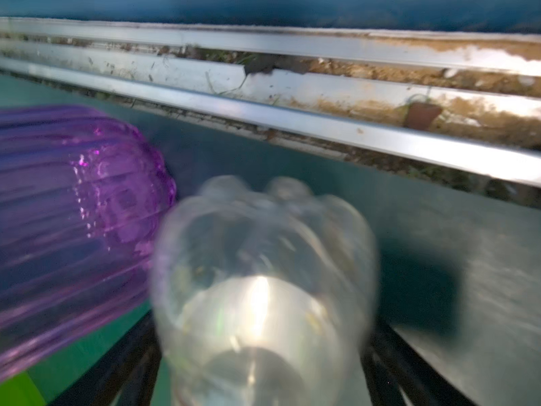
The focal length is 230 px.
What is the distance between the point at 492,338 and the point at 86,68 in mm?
281

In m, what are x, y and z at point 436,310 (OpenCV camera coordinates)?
(0.059, 0.036, 0.087)

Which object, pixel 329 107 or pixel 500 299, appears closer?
pixel 500 299

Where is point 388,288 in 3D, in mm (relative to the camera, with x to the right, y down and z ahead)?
(45, 30, 92)

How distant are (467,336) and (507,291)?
0.065 ft

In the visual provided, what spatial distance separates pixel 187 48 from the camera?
0.137m

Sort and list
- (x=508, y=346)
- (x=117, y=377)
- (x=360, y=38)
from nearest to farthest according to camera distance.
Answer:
(x=117, y=377) < (x=508, y=346) < (x=360, y=38)

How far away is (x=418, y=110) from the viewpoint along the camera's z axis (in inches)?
3.88

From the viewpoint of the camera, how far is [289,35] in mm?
114

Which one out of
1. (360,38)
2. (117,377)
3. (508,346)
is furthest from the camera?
(360,38)

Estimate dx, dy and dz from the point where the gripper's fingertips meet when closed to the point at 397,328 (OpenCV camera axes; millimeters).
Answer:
(55, 1, -3)

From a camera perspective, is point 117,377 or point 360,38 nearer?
point 117,377

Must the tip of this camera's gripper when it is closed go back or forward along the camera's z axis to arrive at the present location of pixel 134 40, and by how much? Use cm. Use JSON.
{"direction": "forward", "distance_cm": 5.3}

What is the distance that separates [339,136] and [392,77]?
3.5cm

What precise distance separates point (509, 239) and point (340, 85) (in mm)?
82

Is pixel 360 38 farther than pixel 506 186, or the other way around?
pixel 360 38

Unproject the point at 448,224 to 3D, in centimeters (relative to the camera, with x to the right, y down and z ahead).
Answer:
(5.9, 0.6, 8.0)

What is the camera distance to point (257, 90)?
12.3 centimetres

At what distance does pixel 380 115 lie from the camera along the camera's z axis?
104mm

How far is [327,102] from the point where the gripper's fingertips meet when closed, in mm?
98

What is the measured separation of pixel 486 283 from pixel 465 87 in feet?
0.225

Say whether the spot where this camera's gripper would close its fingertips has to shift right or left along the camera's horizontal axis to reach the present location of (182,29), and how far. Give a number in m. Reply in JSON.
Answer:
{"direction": "left", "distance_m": 0.050}

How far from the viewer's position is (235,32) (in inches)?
4.91

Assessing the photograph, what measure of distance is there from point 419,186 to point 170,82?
15.0 cm

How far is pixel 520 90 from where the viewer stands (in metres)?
0.086

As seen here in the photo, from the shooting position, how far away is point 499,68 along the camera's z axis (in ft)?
0.286

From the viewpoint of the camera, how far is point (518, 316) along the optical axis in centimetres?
7.9
